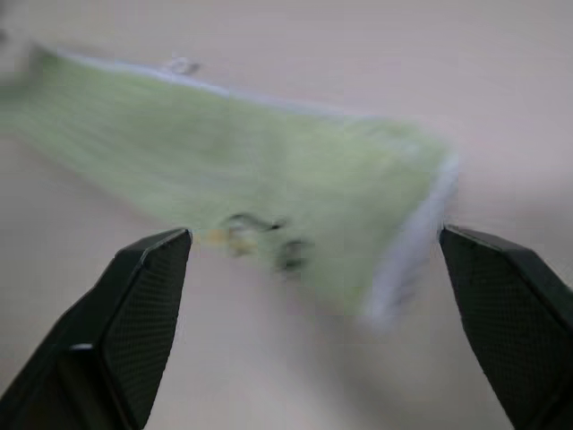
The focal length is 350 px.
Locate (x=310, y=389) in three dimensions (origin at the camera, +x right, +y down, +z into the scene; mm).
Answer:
(9, 57, 115)

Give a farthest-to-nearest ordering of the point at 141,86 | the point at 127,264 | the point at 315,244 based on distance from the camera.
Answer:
1. the point at 141,86
2. the point at 315,244
3. the point at 127,264

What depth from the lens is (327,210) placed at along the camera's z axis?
0.554 ft

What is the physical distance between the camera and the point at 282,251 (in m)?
0.16

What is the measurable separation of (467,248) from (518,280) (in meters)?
0.02

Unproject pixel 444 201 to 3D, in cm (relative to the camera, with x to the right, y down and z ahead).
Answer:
(7.2, -0.6, 15.7)

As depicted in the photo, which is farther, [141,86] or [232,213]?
[141,86]

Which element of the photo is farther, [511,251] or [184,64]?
[184,64]

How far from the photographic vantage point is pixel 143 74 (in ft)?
1.00

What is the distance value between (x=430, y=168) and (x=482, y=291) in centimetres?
10.1

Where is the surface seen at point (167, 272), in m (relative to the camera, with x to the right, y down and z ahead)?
(-0.027, 0.014, 0.084)

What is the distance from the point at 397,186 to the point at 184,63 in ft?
0.73

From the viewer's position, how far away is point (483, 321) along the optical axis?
80mm

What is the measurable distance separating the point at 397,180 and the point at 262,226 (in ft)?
0.22

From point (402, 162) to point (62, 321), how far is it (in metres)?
0.16

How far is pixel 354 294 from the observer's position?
0.14 metres

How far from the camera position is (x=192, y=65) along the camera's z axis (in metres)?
0.29

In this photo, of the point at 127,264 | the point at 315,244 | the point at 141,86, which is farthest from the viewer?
the point at 141,86

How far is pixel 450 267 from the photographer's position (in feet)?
0.31

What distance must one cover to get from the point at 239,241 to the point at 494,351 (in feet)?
0.38

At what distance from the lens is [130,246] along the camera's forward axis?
0.08m

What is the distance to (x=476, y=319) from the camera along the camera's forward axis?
0.271ft

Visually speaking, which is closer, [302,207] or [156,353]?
[156,353]
